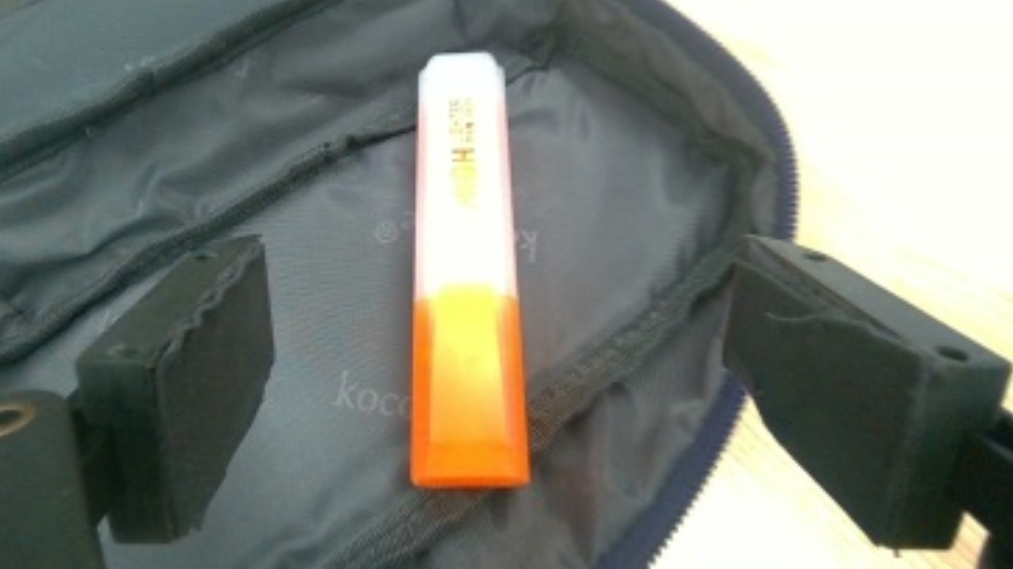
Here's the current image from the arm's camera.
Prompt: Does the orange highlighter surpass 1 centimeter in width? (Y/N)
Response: Y

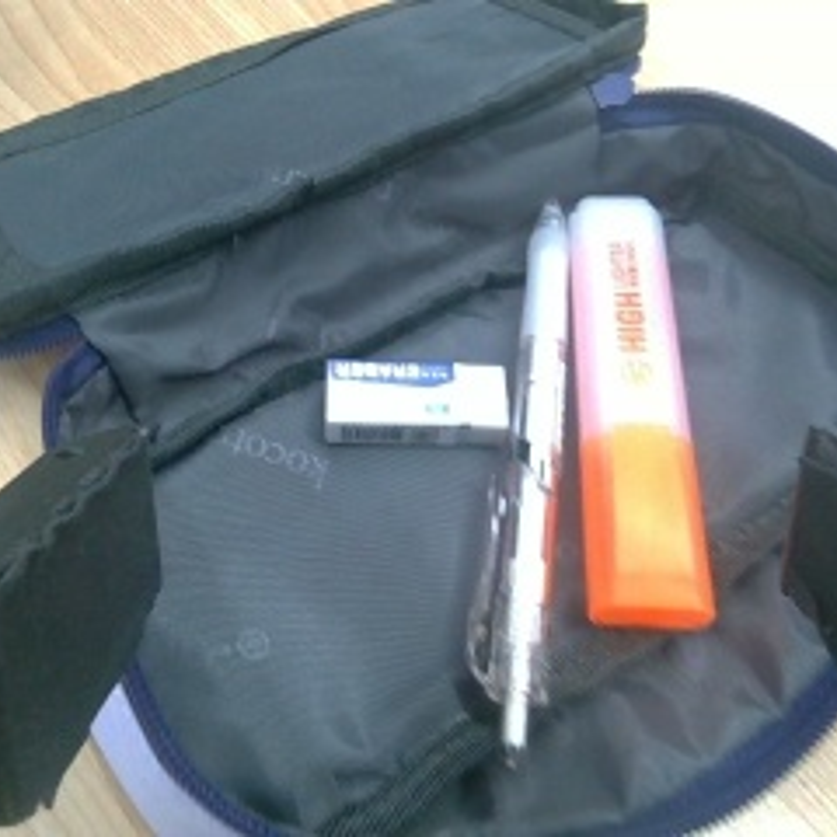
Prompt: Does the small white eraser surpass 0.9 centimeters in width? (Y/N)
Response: Y

